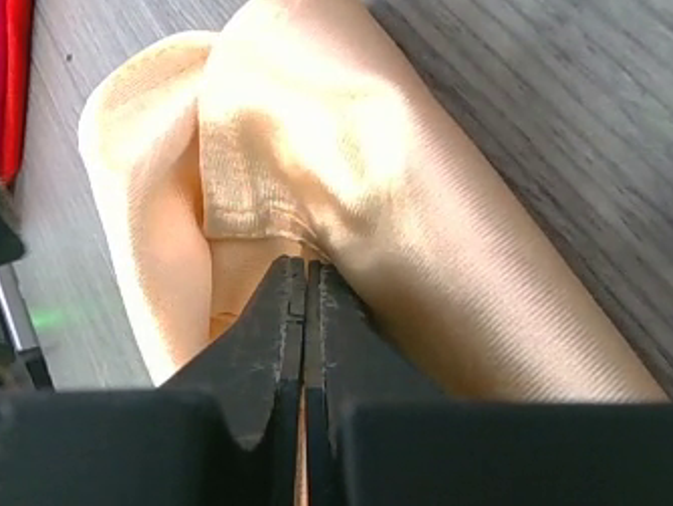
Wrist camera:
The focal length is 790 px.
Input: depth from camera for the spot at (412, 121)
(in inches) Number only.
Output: 4.3
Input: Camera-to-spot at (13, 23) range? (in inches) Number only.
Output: 12.3
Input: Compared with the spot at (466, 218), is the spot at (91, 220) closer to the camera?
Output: no
